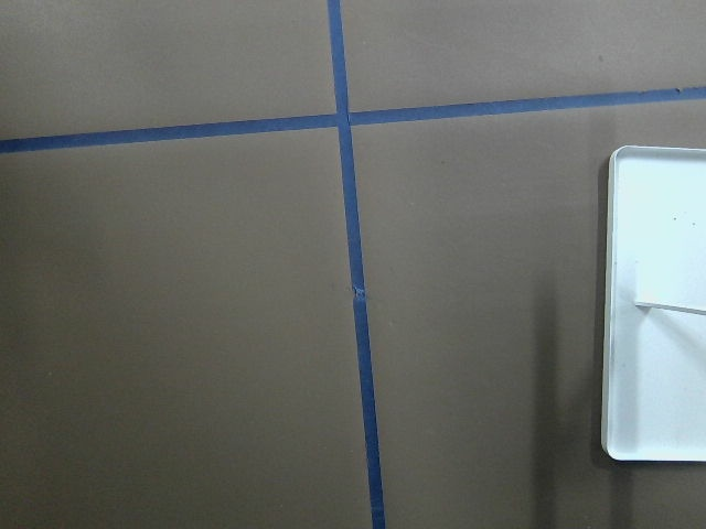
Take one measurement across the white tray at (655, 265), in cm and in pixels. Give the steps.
True size ≈ 24.3 cm
Edges: (654, 148), (654, 460)
Apparent size = 460 - 148 = 312 px
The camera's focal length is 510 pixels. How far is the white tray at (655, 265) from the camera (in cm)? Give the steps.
Depth = focal length × true size / apparent size = 510 × 24.3 / 312 = 39.7 cm
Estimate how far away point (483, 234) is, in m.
0.397
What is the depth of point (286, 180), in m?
0.393
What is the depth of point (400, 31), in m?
0.398
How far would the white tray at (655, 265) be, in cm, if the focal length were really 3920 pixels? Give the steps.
Depth = focal length × true size / apparent size = 3920 × 24.3 / 312 = 305.3 cm
